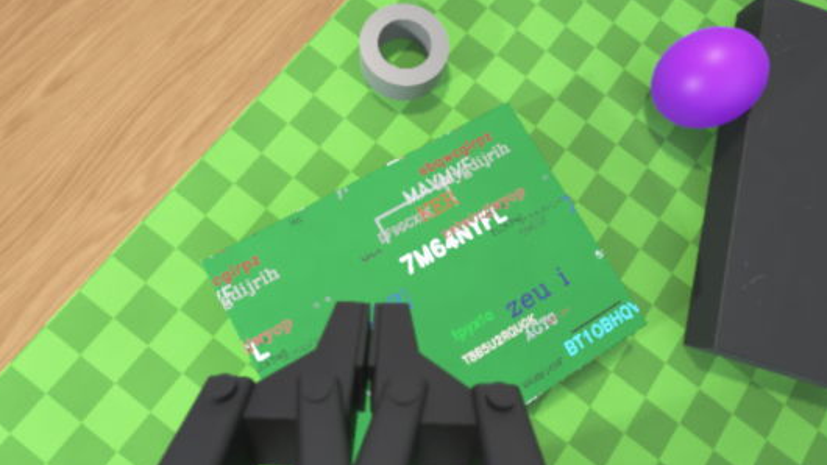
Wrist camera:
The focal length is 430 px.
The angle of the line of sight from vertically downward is 11 deg.
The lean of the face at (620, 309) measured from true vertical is 90 deg.
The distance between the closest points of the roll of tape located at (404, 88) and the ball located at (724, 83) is 5 in.
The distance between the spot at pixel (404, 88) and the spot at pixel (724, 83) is 7 in.
